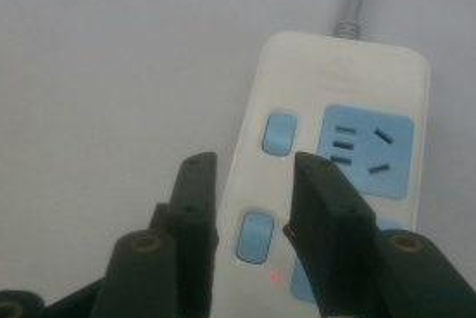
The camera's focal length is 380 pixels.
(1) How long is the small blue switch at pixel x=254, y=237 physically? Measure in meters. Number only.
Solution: 0.019
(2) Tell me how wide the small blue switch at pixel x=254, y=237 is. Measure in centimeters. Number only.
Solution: 1.1
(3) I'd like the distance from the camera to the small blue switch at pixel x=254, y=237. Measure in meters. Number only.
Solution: 0.138
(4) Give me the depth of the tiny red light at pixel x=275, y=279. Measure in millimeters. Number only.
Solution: 133
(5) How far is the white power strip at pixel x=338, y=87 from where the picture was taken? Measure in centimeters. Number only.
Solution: 15.6
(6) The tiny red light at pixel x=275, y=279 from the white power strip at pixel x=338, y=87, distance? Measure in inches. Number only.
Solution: 3.2
